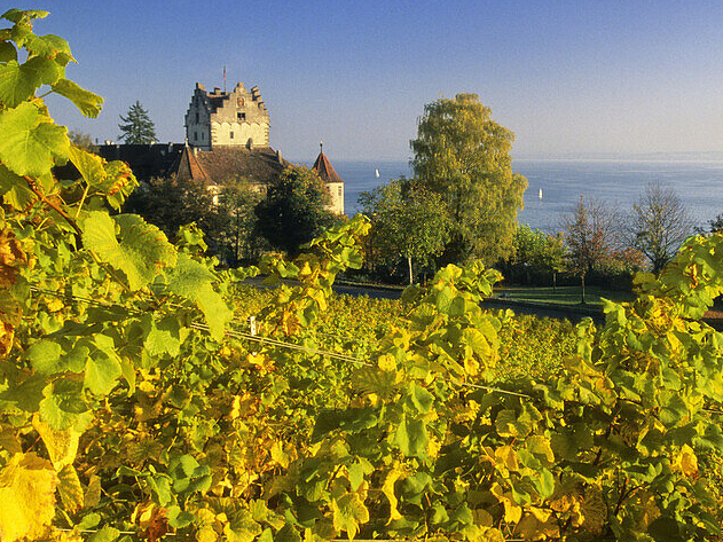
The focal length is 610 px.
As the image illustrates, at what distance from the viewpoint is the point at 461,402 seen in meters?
2.54

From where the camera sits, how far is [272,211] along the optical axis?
3627 cm

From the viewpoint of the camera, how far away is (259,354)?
3.58m

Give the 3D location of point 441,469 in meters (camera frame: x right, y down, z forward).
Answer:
(0.28, 0.67, 2.08)

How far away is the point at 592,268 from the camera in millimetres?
34951

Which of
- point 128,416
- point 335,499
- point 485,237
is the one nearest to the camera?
point 335,499

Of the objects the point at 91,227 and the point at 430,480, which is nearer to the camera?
the point at 91,227

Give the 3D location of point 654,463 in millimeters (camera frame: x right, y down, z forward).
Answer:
(991, 651, 1963)

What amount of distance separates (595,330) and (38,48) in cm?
253

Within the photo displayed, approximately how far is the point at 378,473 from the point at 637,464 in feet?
3.37

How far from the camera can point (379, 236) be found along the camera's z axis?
3022 cm

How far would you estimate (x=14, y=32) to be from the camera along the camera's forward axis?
1.18 m

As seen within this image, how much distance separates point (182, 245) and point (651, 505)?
3.13 meters

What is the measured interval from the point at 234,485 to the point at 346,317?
25.2ft

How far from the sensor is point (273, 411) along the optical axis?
3948 mm

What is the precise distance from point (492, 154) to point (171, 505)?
107 feet

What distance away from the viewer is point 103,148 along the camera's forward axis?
56492mm

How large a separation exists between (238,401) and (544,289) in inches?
1380

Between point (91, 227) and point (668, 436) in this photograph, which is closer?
point (91, 227)

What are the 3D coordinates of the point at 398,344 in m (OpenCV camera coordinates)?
(0.13, 0.25, 2.09)

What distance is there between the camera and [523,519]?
2.03m

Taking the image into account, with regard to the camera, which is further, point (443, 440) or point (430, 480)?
point (443, 440)

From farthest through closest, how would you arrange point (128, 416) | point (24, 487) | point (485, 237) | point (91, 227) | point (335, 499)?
point (485, 237), point (128, 416), point (335, 499), point (24, 487), point (91, 227)
